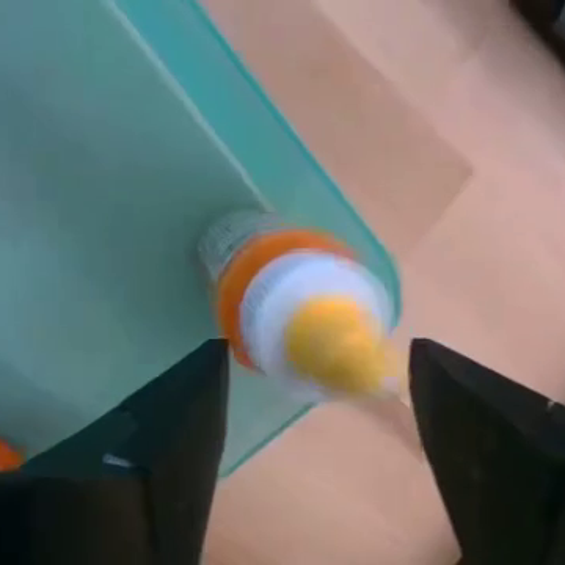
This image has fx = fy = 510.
### Which way, and how far, should the hand shift sideways to be centered on the orange-capped bottle at (292, 313)?
0.9 cm to the left

